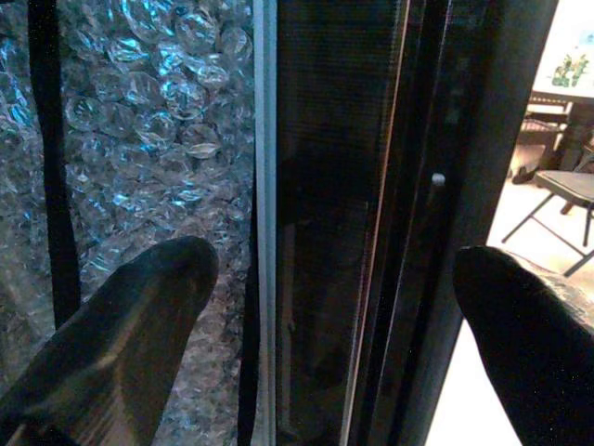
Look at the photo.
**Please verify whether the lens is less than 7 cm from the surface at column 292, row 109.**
no

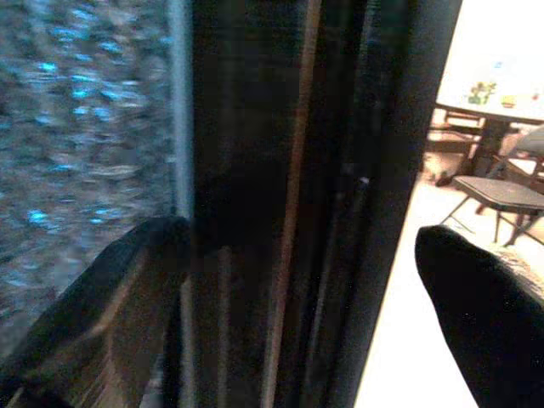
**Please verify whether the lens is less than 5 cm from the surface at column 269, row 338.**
no

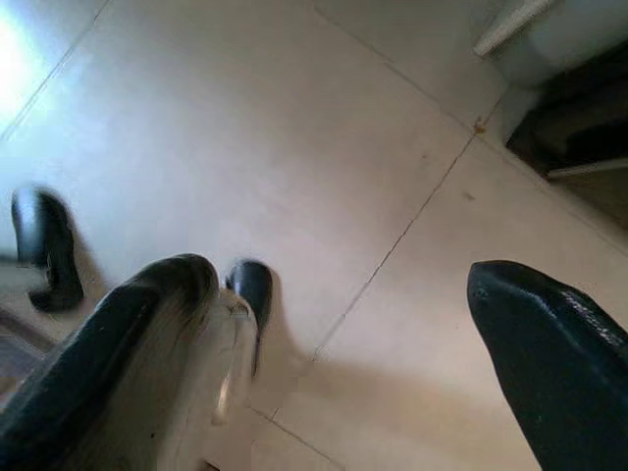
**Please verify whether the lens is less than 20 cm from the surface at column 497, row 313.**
yes

